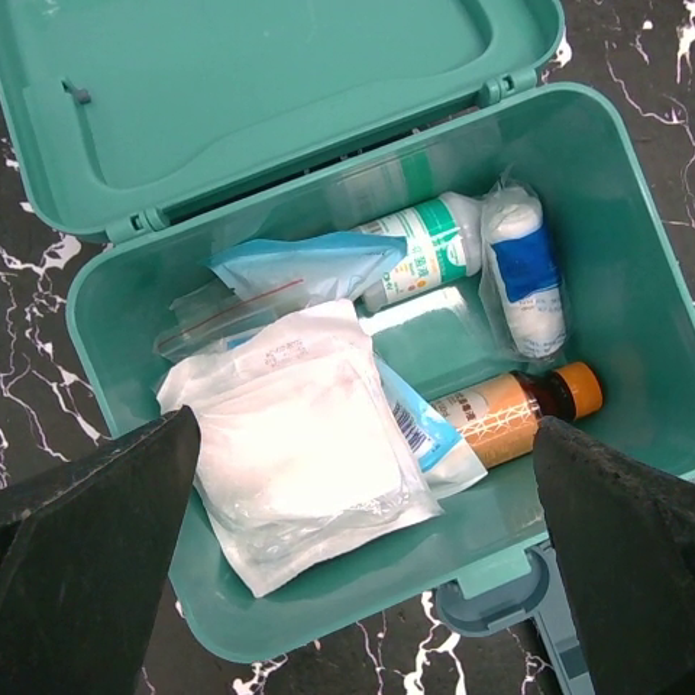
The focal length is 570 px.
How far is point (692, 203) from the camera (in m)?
0.339
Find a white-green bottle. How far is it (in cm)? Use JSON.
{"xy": [442, 228], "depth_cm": 28.4}
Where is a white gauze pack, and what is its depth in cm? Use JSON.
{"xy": [307, 471], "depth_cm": 23.0}
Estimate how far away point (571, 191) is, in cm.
25.1
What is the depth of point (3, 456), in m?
0.316
